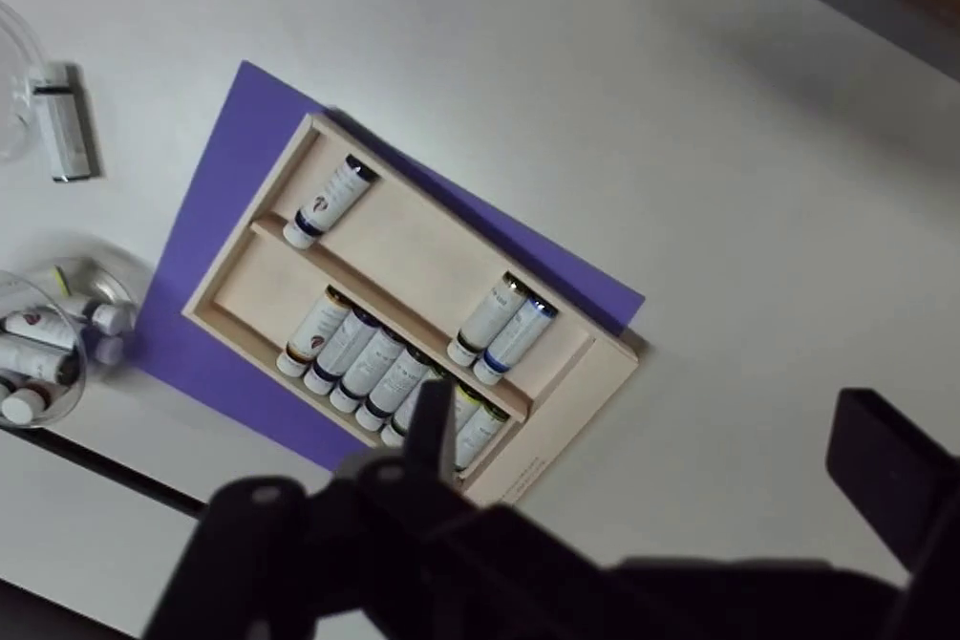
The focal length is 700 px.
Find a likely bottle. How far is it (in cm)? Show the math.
Position in the image: (65, 136)
Edges: (50, 63), (74, 179)
Span in pixels = sqrt((74 - 50)^2 + (179 - 63)^2) = 118 px
Actual span ≈ 7.9 cm
Depth = focal length * actual span / span in pixels = 700 * 7.9 / 118 = 46.9 cm
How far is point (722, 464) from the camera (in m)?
0.572
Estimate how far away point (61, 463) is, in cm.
60.2
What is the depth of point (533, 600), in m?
0.081
